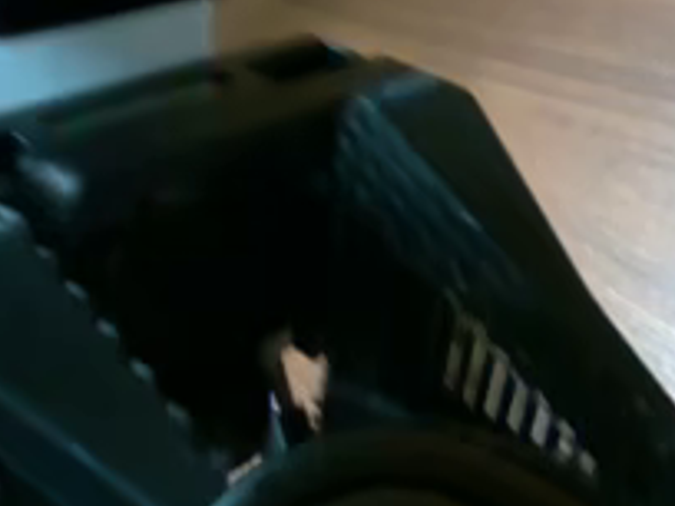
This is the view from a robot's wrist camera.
Relative to the camera, the surface at (x=395, y=441) sits at a depth of 9.5 centimeters.
The surface at (x=564, y=451) has a depth from the camera of 14.6 centimeters.
The surface at (x=150, y=421) appears at a camera distance of 11.2 centimeters.
Between the surface at (x=613, y=282) and the surface at (x=31, y=461), the lens is nearest to the surface at (x=31, y=461).
In this photo, of the surface at (x=593, y=104) and the surface at (x=587, y=501), the one closer to the camera is the surface at (x=587, y=501).
Measured point to point, the surface at (x=31, y=461) and the surface at (x=593, y=104) are 56.1 centimeters apart.
